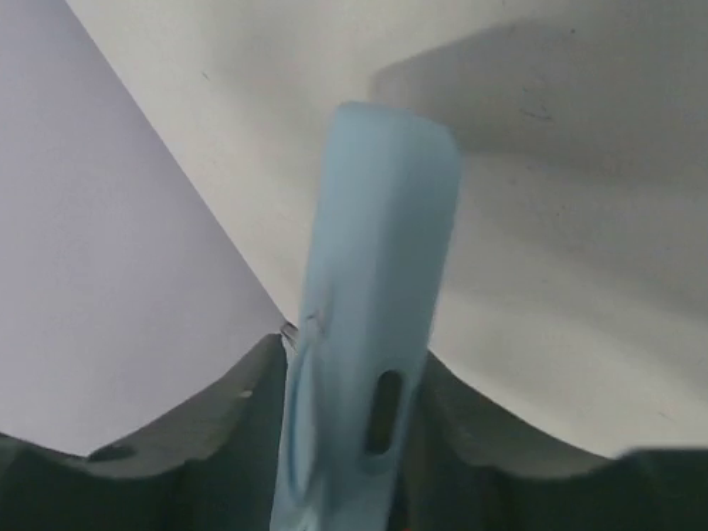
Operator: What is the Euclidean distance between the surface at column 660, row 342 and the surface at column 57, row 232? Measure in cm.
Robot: 63.4 cm
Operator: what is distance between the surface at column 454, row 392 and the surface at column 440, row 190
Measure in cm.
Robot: 3.5 cm
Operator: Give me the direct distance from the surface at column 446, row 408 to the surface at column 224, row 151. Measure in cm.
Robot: 31.6 cm
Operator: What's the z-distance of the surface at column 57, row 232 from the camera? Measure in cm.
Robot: 61.4 cm
